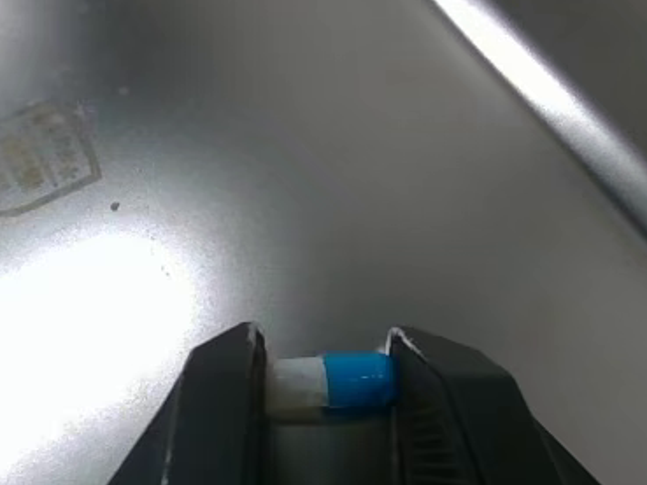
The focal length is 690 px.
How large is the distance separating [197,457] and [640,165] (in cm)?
10.1

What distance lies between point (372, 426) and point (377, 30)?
80mm

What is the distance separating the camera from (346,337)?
0.355 feet

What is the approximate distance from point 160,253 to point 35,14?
2.25 inches

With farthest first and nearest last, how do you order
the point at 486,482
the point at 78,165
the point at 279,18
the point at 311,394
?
the point at 279,18 → the point at 78,165 → the point at 311,394 → the point at 486,482

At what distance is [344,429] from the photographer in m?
0.094

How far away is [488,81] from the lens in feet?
0.444

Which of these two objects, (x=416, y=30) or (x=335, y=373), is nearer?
(x=335, y=373)

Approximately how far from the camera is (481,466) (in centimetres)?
6.5

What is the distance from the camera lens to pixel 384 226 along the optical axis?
0.117 meters

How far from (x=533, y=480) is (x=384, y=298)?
5.0 centimetres

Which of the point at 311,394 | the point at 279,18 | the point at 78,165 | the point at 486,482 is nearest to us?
the point at 486,482

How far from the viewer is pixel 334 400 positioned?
9.3 centimetres

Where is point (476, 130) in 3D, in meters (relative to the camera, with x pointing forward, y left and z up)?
(0.129, -0.028, 0.020)

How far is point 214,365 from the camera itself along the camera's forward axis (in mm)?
80

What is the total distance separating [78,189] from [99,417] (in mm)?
40

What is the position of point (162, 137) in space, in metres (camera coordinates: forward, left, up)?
(0.121, 0.029, 0.018)

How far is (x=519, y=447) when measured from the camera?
6.8cm

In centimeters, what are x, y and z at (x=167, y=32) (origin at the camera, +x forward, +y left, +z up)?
(13.1, 3.0, 4.0)

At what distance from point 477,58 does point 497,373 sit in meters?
0.078

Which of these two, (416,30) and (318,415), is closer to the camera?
(318,415)

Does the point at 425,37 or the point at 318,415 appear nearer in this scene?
the point at 318,415

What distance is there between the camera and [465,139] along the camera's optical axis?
12.8 centimetres
